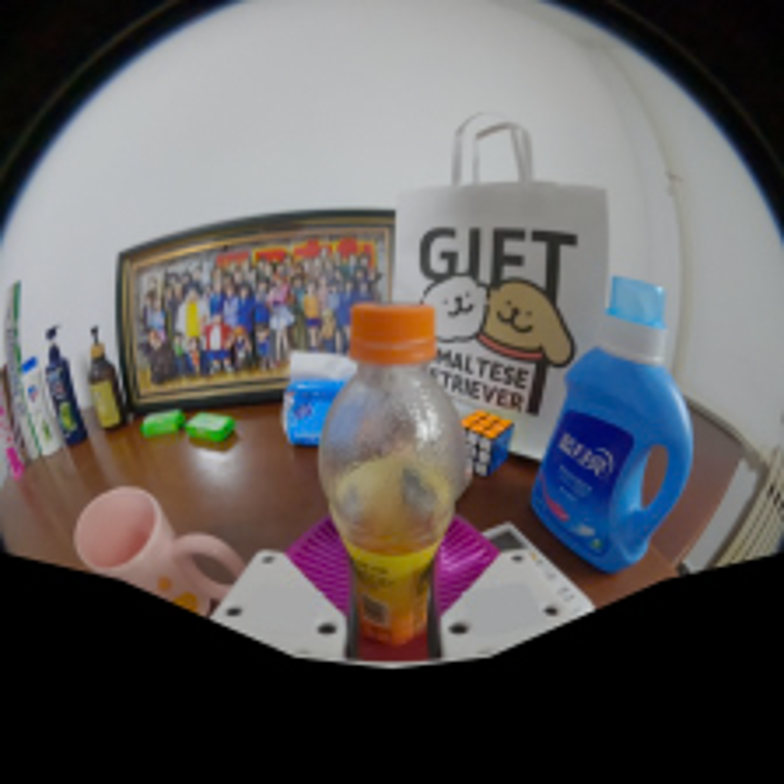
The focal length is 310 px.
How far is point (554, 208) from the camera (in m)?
0.257
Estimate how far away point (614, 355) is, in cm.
18.2
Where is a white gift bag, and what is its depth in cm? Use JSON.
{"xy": [498, 281], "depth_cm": 33.6}
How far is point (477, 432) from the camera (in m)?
0.338
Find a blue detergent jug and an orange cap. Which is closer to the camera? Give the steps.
Blue detergent jug: pixel (617, 439), depth ~ 18.6 cm
Orange cap: pixel (393, 334), depth ~ 8.5 cm
Compare the depths: 8.5 < 18.6
Answer: orange cap
